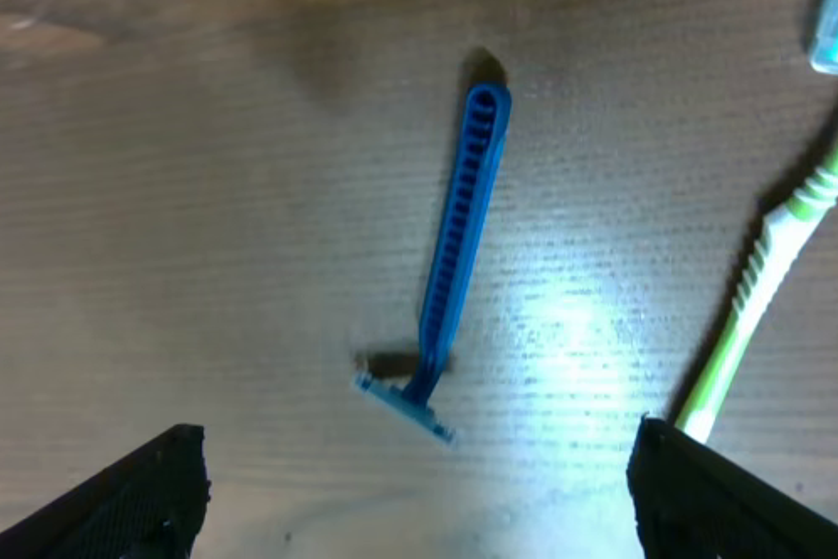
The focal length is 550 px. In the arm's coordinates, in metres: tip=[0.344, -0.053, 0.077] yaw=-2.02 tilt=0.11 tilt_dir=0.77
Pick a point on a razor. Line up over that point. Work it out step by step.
Razor: at (456, 241)
Where the gripper would land: (432, 261)
Gap right in the image ≈ 0.007 m
Gap up in the image ≈ 0.008 m
Image right, in the arm's axes = (cos(yaw), sin(yaw)) = (cos(-2.02), sin(-2.02)) = (-0.434, -0.901)
Image up, in the arm's axes = (-sin(yaw), cos(yaw)) = (0.901, -0.434)
Move = gap right × image right + gap up × image up = 0.007 × (-0.434, -0.901) + 0.008 × (0.901, -0.434) = (0.004, -0.010) m
Goal = tip + move = (0.344, -0.053) + (0.004, -0.010) = (0.348, -0.063) m
Length of the move = √(0.004² + (-0.010)²) = 0.011 m
Lined up to begin with (within 0.02 m)? 0.011 < 0.02, so yes
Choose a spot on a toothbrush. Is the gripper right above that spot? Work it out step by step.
Toothbrush: at (774, 265)
Where the gripper would land: (432, 261)
Gap right in the image ≈ 0.098 m
Gap up in the image ≈ 0.006 m
Image right, in the arm's axes = (cos(yaw), sin(yaw)) = (cos(-2.02), sin(-2.02)) = (-0.434, -0.901)
Image up, in the arm's axes = (-sin(yaw), cos(yaw)) = (0.901, -0.434)
Move = gap right × image right + gap up × image up = 0.098 × (-0.434, -0.901) + 0.006 × (0.901, -0.434) = (-0.037, -0.091) m
Goal = tip + move = (0.344, -0.053) + (-0.037, -0.091) = (0.307, -0.144) m
Length of the move = √((-0.037)² + (-0.091)²) = 0.098 m
Lined up (within 0.02 m)? 0.098 ≥ 0.02, so no
